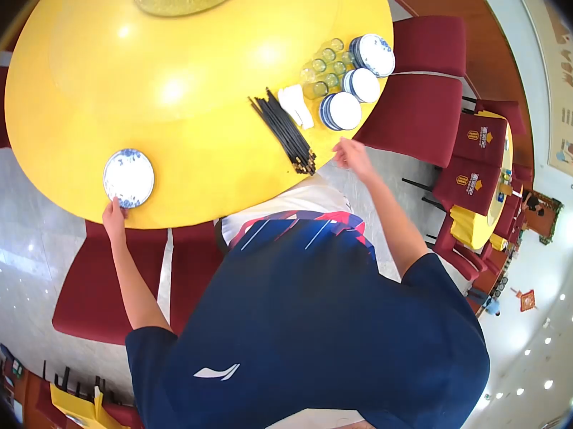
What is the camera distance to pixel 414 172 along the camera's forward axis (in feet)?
6.396

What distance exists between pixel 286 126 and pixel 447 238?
7.267 ft

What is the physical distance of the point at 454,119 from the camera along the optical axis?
596 millimetres

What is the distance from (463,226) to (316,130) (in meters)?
1.973

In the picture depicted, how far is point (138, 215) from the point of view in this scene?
0.533 metres

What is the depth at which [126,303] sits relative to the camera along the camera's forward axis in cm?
35.8

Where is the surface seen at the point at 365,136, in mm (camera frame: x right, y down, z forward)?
(295, -294, 753)

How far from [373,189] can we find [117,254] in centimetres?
62.7

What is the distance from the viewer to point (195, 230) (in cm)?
79.1

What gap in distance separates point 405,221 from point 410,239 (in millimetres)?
43

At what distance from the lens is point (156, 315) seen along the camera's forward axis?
14.82 inches

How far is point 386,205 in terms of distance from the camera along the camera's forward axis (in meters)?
0.458

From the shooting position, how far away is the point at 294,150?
2.100ft

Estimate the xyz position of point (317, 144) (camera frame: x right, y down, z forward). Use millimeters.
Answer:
(97, -220, 660)

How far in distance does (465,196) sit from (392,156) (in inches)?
29.46

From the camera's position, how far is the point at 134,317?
0.345 metres

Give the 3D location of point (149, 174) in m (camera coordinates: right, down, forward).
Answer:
(-0.365, -0.109, 0.497)

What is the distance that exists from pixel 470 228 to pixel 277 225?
2065mm
